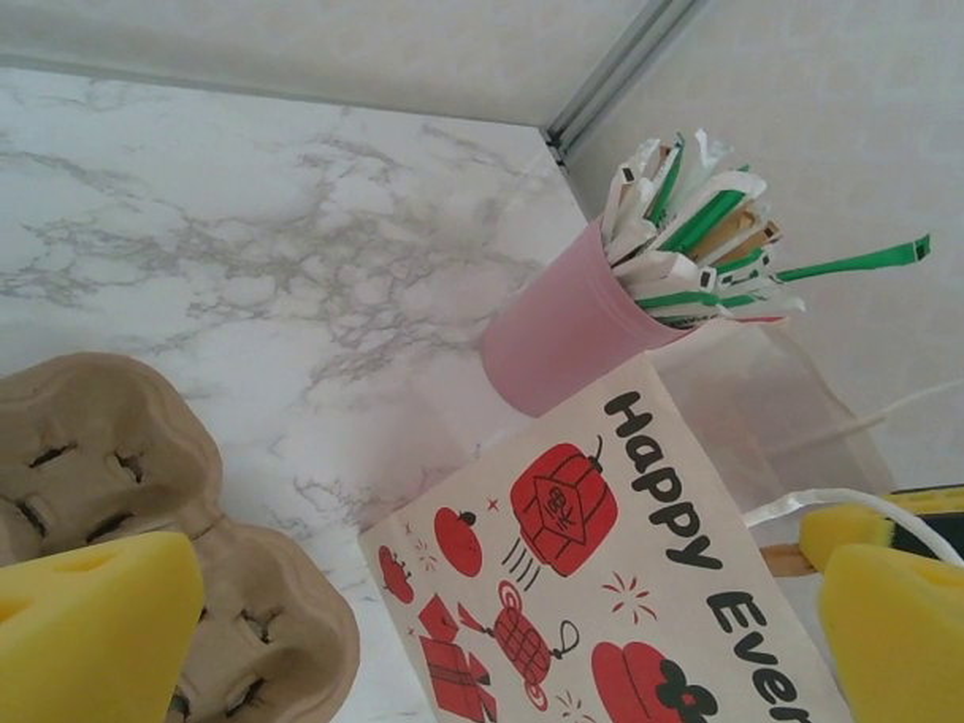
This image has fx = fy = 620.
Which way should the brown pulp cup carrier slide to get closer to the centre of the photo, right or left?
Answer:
Right.
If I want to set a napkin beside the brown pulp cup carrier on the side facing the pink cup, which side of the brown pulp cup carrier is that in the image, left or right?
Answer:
Right.
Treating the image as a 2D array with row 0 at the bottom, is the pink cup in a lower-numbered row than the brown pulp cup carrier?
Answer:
No.
